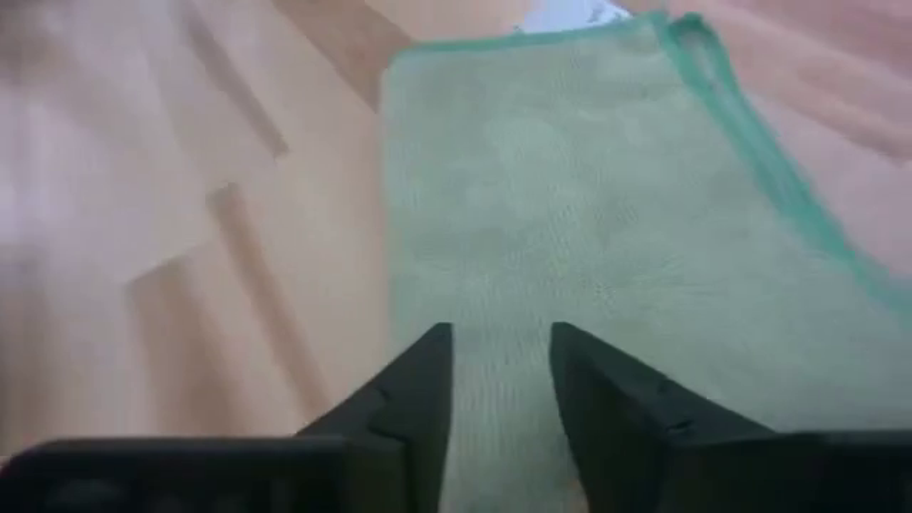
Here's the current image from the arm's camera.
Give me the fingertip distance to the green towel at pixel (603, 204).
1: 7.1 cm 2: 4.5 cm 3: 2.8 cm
1: 7.1 cm
